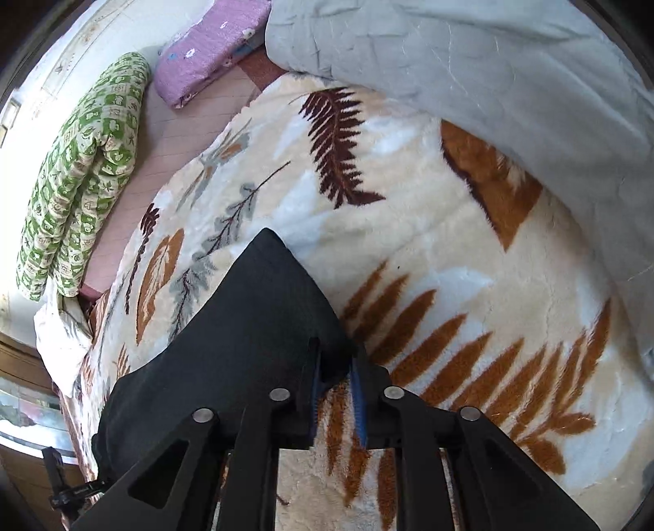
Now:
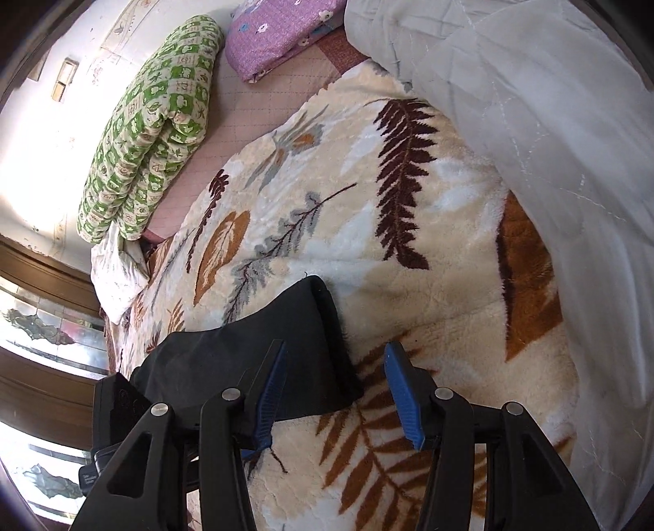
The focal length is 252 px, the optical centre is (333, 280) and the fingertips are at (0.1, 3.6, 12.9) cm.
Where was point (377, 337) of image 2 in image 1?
[352, 283]
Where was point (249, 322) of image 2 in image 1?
[199, 320]
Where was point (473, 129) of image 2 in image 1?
[397, 66]
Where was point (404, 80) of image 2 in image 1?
[324, 70]
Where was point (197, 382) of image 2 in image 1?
[149, 416]
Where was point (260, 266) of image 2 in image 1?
[200, 266]
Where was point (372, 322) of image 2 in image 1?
[340, 269]
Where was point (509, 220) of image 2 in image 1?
[450, 141]
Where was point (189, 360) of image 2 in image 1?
[136, 402]
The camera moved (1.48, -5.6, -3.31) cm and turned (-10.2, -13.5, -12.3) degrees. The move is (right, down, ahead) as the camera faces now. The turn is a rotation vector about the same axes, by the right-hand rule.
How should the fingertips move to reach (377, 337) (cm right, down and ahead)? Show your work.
Match in image 1: (352, 283)
Lens distortion: small
With the camera's turn undone = (352, 283) rotated by (10.2, 13.5, 12.3) degrees = (418, 248)
Shift in y = 248 − 337 = -89 px
Pixels from centre = 248 − 280 = -32 px
Depth = (focal length × move down − pixels from centre × move ahead) / shift = (252 × (-5.6) − (-32) × (-3.31)) / (-89) = (-1411.2 − 105.92) / (-89) = -1517.12 / (-89) = 17.0 cm
Right of the camera ≈ 3.1 cm
Down from the camera ≈ 4.0 cm
From the fingertips = (right, down, depth) − fingertips = (3.1, 4.0, 17.0) − (0.1, 3.6, 12.9) = (3.0, 0.4, 4.1) cm
Between the fingers? no
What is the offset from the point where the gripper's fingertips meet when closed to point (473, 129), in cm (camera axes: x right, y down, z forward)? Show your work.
Match in image 1: (397, 66)
Lens distortion: too large to triangulate
Depth ≈ 11.2 cm
Right of the camera ≈ 8.3 cm
Down from the camera ≈ -9.0 cm
From the fingertips = (right, down, depth) − fingertips = (8.3, -9.0, 11.2) − (0.1, 3.6, 12.9) = (8.2, -12.6, -1.7) cm
Between the fingers? no
